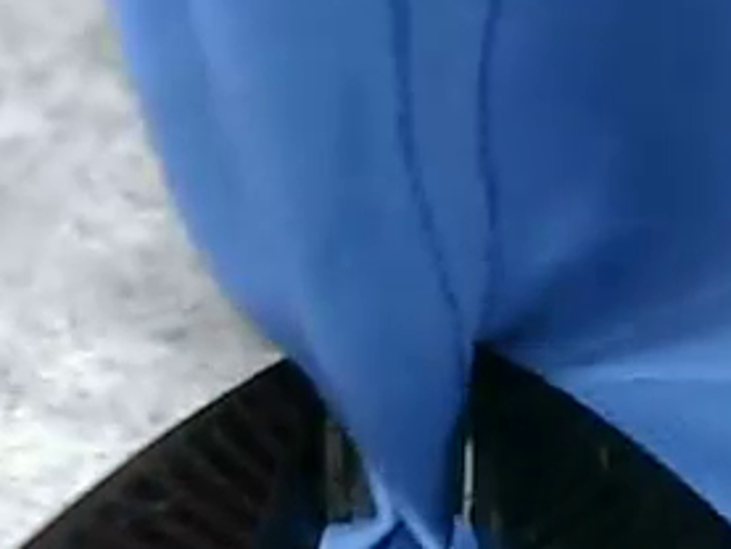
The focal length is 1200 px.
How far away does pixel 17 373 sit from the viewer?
10.4cm

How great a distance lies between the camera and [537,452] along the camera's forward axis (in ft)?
0.342

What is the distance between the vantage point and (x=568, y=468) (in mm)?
103

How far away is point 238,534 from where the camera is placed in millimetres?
97

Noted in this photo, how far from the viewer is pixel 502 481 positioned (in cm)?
10.2

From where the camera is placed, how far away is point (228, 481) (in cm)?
10.1

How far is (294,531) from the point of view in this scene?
0.107 meters

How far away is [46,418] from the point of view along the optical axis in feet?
0.368

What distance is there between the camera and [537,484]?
0.101 m
